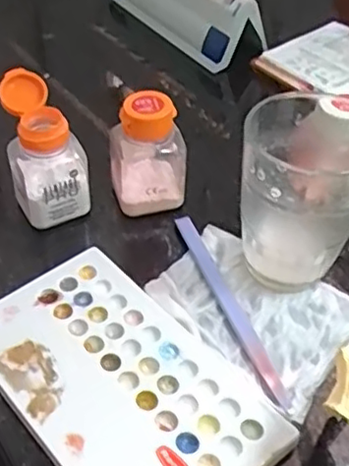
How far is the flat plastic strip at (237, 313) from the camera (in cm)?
34.6
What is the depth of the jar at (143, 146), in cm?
38.7
